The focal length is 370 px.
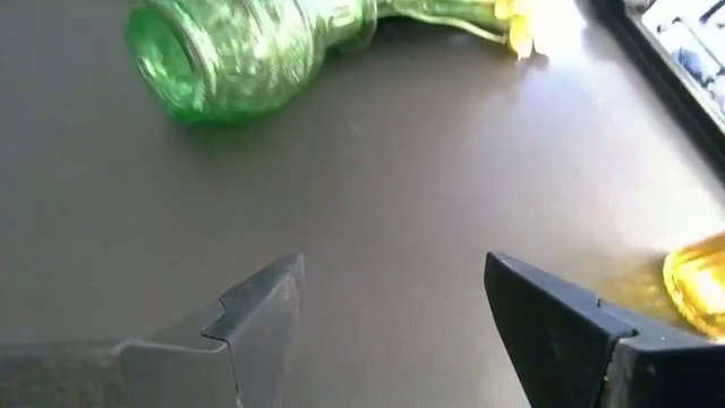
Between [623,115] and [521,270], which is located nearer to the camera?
[521,270]

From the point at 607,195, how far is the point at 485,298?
0.485 feet

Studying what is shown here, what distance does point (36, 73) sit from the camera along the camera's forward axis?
181 mm

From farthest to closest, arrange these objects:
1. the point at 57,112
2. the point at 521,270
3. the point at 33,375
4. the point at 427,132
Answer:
the point at 427,132 > the point at 57,112 > the point at 521,270 > the point at 33,375

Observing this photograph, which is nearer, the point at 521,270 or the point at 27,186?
the point at 521,270

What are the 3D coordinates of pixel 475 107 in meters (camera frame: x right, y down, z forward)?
(0.078, -0.072, 0.273)

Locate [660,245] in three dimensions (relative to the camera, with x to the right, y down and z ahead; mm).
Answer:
(208, 30, 261)

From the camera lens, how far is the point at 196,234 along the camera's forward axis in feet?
0.55

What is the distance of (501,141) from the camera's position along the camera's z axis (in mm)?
263

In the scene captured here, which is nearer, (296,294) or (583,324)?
(583,324)

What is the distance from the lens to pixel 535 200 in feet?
0.80

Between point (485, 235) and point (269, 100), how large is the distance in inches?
5.53

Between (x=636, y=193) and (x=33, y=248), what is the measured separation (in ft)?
1.21

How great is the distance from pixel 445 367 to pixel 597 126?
0.26 metres

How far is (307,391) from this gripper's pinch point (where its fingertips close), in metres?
0.08

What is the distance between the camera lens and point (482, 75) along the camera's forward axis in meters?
0.30

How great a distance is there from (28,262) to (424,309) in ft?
0.55

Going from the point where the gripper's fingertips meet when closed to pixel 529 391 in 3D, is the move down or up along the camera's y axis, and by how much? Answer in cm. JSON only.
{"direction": "down", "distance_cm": 2.5}

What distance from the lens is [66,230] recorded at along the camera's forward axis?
151 mm

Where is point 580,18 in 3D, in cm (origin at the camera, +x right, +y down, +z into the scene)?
(23.7, -20.7, 40.9)

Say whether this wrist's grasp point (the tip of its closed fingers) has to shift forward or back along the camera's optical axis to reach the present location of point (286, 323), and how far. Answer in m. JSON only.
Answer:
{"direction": "back", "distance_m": 0.021}

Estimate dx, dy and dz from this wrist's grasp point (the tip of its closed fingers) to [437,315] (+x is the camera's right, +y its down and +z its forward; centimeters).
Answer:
(2.3, 3.7, 7.4)

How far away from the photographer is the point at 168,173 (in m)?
0.18

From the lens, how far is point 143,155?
177mm

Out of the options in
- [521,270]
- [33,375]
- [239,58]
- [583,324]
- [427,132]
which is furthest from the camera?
[427,132]

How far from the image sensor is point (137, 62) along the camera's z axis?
0.15 meters

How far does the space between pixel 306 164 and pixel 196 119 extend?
0.06 m
